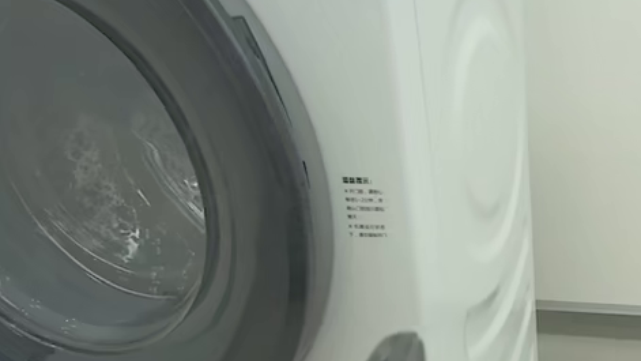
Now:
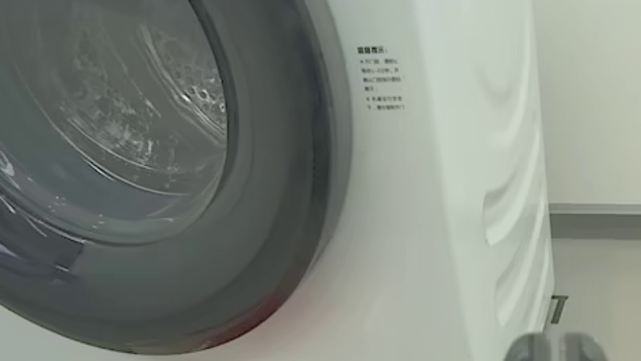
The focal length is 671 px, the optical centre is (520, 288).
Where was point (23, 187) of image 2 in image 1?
[0, 290]
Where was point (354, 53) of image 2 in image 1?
[339, 183]
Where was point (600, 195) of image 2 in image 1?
[591, 294]
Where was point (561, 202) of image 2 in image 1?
[551, 299]
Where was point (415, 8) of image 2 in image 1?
[402, 141]
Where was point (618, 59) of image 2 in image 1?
[609, 164]
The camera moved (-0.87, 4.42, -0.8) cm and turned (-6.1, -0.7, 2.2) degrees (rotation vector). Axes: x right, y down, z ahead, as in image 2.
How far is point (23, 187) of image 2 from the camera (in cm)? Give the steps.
Match in image 1: (0, 290)
Lens distortion: too large to triangulate
Depth by eye ≈ 55.6 cm
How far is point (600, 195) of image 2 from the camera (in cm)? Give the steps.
Match in image 1: (591, 294)
Lens distortion: small
Without the rotation = (591, 294) rotated by (6.1, 0.7, -2.2) degrees = (598, 219)
Disparity in y = 219 − 195 = 24 px
Pixels from centre = 219 − 288 = -69 px
Depth = (focal length × move down − pixels from centre × move ahead) ÷ disparity = (671 × 4.42 − (-69) × (-0.8)) ÷ 24 = (2965.82 − 55.2) ÷ 24 = 2910.62 ÷ 24 = 121.3 cm
